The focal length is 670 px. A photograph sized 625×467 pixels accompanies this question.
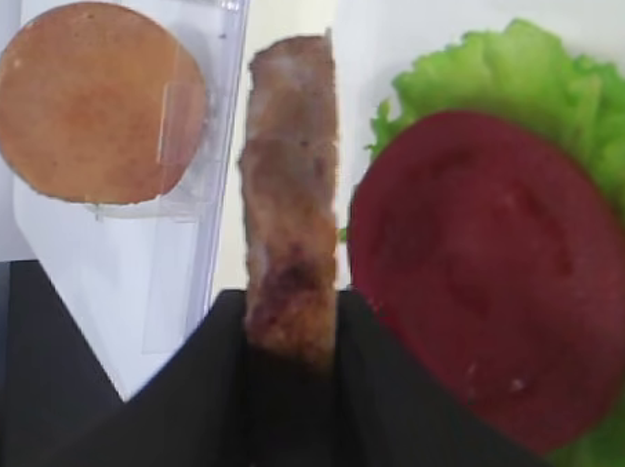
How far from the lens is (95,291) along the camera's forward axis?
50.8 centimetres

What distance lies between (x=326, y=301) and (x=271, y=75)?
36mm

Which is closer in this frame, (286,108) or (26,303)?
(286,108)

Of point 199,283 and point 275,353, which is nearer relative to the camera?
point 275,353

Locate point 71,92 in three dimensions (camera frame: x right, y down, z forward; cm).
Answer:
(-10.7, -6.2, 29.2)

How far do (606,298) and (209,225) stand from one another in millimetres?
237

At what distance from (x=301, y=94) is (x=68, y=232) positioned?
1.660ft

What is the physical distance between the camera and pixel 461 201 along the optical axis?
16.3 centimetres

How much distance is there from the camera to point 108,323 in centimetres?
49.1

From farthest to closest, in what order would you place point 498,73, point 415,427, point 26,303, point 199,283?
point 26,303 > point 199,283 > point 498,73 > point 415,427

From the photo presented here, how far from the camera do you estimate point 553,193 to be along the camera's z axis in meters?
0.14

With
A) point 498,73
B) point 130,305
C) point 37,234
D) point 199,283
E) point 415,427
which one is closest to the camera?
point 415,427

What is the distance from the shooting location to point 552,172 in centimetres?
14.2

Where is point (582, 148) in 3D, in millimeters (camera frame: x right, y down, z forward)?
(57, -18, 145)

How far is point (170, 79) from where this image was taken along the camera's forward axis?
30.9 cm

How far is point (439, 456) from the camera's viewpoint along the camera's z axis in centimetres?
6.9

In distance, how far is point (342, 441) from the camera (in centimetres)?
9.8

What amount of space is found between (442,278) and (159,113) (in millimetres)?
190

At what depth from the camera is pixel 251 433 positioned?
0.357ft

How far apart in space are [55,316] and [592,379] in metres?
0.58

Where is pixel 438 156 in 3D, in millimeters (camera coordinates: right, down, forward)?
(31, -19, 167)

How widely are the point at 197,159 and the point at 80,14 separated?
0.282 ft

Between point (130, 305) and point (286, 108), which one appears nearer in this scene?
point (286, 108)
